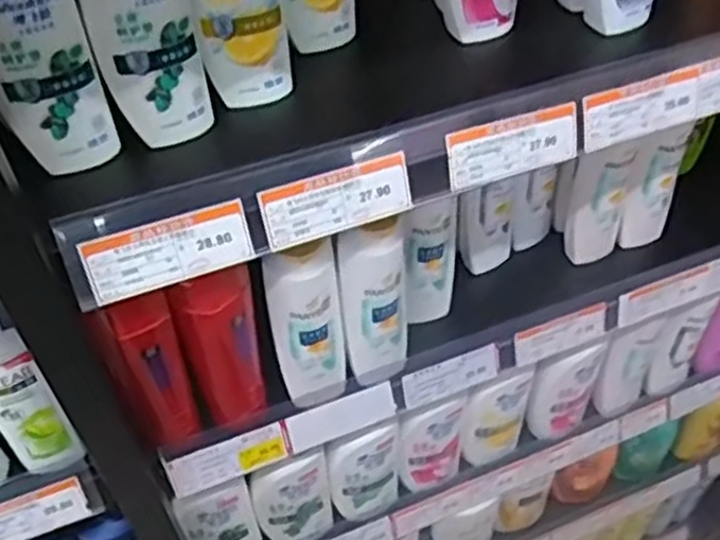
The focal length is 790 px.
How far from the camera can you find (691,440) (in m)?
1.201

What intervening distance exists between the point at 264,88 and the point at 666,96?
274mm

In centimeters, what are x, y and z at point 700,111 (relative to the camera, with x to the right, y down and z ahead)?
(24.4, -11.3, 56.6)

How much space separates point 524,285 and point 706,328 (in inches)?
10.90

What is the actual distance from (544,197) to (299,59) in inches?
11.43

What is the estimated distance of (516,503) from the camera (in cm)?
109.3

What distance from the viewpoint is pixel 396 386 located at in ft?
2.252

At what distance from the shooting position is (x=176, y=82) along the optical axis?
0.478m

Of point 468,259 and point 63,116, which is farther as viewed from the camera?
point 468,259

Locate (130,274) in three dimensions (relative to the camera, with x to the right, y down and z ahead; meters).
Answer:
(-0.133, 0.003, 0.460)

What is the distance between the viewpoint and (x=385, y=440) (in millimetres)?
783

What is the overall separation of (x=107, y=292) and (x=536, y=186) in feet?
1.366

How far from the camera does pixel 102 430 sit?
0.536 metres

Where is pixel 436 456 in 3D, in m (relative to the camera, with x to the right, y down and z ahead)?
(0.085, 0.207, 0.870)

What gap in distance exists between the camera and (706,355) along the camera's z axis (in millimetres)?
964

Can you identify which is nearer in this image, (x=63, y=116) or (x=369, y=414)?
(x=63, y=116)

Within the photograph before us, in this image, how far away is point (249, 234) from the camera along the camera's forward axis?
477 mm

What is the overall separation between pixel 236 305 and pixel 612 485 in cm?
86.1

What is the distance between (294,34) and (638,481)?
3.110 ft

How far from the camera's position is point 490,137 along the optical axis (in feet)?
1.678

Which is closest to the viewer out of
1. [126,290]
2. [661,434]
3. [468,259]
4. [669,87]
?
[126,290]

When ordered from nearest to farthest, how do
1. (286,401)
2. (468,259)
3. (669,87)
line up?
1. (669,87)
2. (286,401)
3. (468,259)
